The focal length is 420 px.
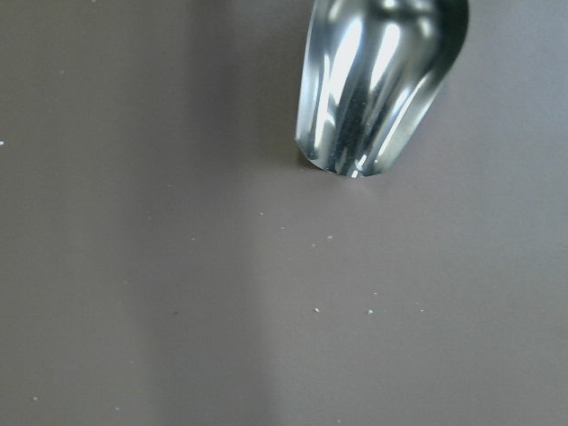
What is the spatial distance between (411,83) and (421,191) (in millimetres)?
78

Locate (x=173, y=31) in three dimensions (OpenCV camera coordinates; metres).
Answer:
(-0.081, -0.133, 0.302)

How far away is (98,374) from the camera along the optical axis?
32.1cm

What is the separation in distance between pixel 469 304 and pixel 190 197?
221 millimetres

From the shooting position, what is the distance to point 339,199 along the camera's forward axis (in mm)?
306

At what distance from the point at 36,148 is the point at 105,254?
0.311 ft

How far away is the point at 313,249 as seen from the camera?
0.309 meters

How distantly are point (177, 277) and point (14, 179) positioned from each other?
14.4 cm

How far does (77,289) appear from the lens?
0.317 metres

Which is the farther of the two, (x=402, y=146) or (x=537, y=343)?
(x=537, y=343)

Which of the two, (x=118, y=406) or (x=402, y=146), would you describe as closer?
(x=402, y=146)

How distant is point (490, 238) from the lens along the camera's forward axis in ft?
0.998

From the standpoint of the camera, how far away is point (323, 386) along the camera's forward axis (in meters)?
0.316

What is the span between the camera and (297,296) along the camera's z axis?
0.312 meters

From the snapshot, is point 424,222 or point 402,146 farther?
point 424,222

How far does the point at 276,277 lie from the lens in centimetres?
31.1

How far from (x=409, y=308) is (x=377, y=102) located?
152mm

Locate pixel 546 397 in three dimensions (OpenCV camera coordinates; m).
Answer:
(0.197, 0.139, 0.311)

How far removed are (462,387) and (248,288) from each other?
177 millimetres

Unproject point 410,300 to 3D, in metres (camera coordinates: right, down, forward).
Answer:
(0.094, 0.065, 0.309)

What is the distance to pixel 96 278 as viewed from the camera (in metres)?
0.316
